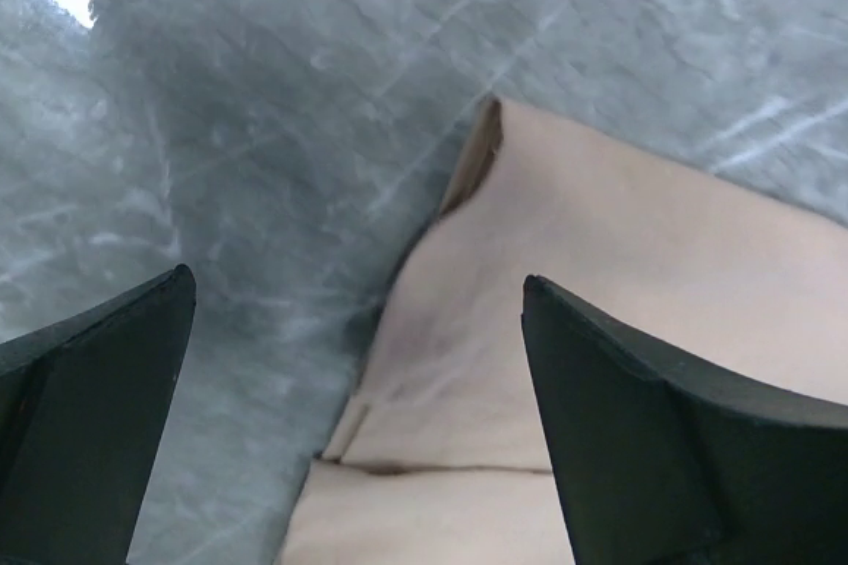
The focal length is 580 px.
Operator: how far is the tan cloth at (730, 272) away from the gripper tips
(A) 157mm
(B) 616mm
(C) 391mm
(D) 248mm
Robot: A
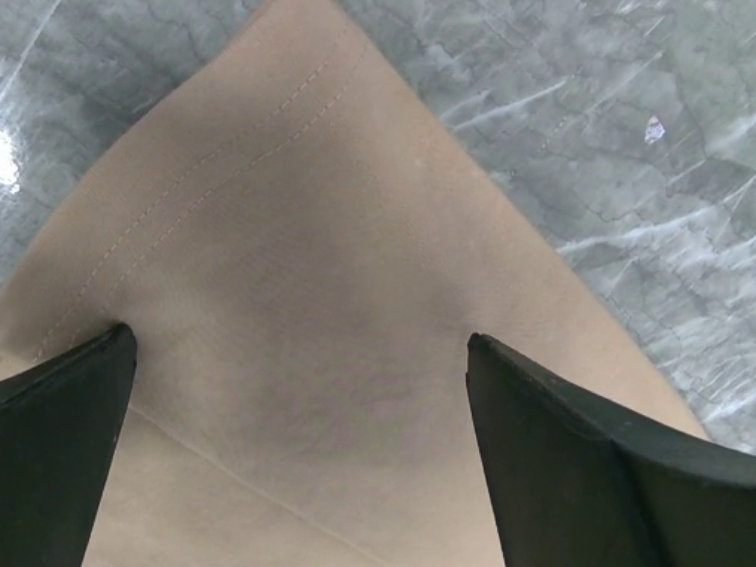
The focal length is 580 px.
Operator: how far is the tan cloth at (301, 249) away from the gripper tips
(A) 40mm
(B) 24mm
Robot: B
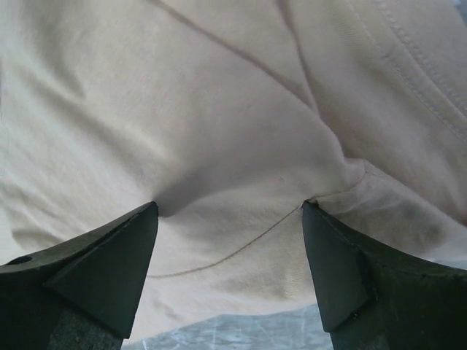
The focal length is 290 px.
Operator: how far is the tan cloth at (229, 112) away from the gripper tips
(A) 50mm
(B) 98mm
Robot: A
